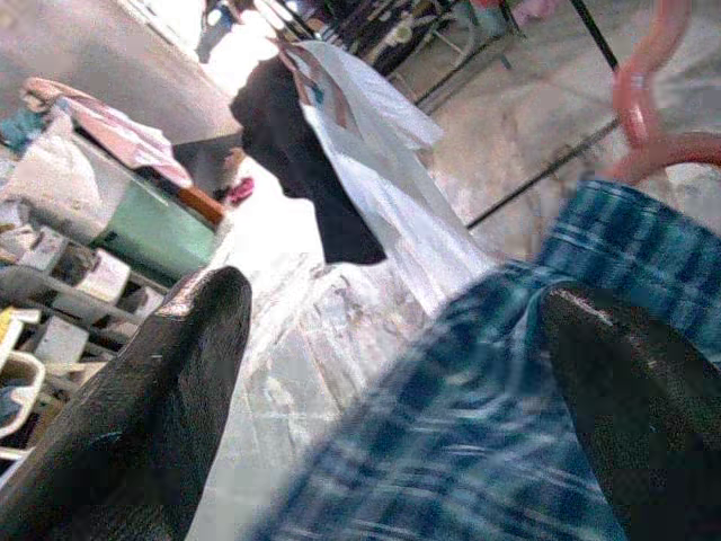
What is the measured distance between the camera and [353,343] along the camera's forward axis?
53.17 inches

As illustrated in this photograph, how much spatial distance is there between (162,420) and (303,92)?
0.527 metres

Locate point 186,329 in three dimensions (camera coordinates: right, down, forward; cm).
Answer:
(-2.8, 0.9, 7.1)

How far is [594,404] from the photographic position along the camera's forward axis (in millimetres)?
82

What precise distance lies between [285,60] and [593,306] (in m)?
0.566

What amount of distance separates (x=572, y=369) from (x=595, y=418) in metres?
0.011

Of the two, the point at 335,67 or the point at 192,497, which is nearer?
the point at 192,497

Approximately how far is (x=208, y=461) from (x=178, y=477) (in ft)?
0.050

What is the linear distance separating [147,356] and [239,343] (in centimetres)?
3.4

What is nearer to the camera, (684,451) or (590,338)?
(684,451)

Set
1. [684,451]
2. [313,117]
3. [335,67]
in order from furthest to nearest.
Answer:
[335,67], [313,117], [684,451]

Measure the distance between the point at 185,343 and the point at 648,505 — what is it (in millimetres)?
74

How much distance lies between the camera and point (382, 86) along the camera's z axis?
31.61 inches

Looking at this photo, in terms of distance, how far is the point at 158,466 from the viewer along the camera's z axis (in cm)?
6.2

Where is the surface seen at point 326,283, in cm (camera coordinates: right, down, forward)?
(-13.4, 5.0, 160.4)

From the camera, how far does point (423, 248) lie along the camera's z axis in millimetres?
568

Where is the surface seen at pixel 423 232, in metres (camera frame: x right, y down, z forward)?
(0.072, -0.045, 0.558)

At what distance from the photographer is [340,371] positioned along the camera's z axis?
1326mm

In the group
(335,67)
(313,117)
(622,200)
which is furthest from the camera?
(335,67)

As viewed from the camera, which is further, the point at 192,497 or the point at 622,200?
the point at 622,200

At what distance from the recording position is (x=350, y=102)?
0.675 meters

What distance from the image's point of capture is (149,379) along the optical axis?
0.201 feet

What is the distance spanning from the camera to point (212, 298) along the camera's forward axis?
81mm
